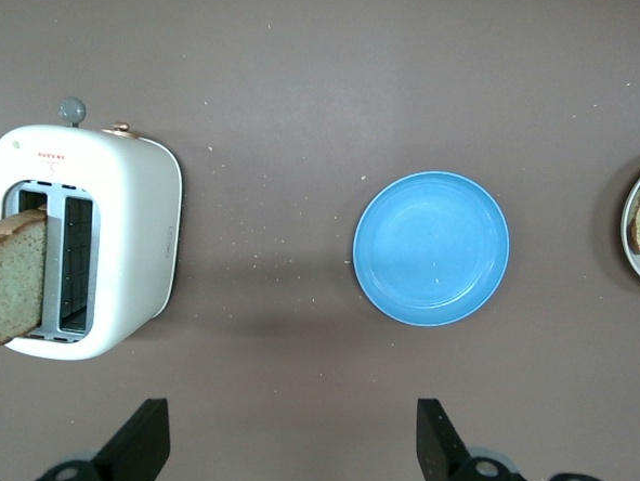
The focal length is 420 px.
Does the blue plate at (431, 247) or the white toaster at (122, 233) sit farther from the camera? the blue plate
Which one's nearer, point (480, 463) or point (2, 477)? point (480, 463)
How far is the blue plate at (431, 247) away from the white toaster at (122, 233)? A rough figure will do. 364 millimeters
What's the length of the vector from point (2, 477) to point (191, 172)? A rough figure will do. 517 millimeters
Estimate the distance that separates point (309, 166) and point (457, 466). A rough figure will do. 456 millimeters
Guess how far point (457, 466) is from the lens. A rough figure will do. 110 millimeters
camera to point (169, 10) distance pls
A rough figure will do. 508 millimeters
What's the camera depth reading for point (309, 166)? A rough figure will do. 536 millimeters
